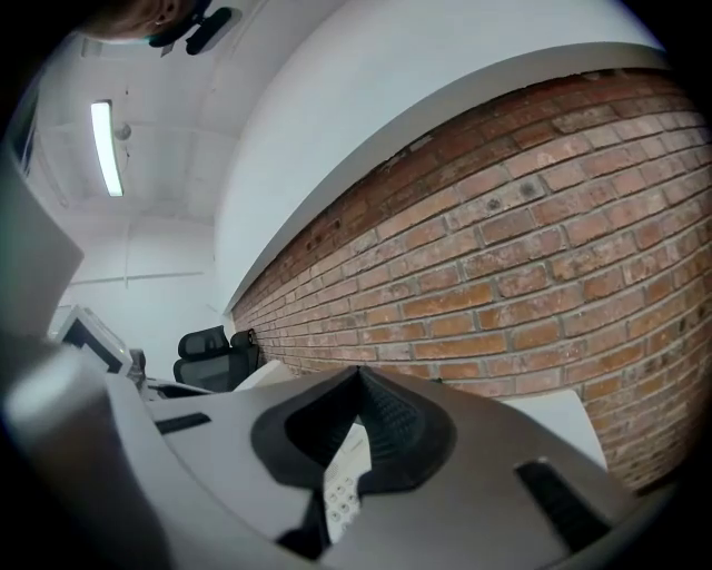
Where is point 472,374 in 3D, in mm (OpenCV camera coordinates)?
(280, 222, 338)

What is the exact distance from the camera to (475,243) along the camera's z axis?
1.069ft

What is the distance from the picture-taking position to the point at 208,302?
81.76 inches

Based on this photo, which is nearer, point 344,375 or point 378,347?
point 344,375

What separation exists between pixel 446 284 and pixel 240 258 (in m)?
1.222

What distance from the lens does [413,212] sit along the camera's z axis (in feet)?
1.358

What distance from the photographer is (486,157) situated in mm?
277

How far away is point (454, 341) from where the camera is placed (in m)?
0.368

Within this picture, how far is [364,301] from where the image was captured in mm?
540

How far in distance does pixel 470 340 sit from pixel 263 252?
87.0 centimetres

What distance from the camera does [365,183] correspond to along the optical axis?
50.2 centimetres

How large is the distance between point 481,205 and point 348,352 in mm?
610

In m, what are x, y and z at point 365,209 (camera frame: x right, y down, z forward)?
(0.022, -0.238, 0.511)

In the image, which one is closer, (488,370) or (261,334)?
(488,370)

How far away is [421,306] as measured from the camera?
1.378ft

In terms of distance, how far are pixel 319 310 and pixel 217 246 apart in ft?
7.728

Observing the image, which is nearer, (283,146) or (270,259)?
(283,146)

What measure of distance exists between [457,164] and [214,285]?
317.8 centimetres

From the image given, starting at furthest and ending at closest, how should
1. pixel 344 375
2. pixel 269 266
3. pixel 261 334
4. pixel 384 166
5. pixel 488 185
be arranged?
pixel 261 334, pixel 269 266, pixel 384 166, pixel 488 185, pixel 344 375

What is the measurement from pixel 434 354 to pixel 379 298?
0.219 metres

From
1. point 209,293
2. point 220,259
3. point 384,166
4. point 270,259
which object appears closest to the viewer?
point 384,166

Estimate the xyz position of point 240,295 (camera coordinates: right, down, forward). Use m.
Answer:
(-1.119, 0.108, 1.408)

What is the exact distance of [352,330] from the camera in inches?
23.04
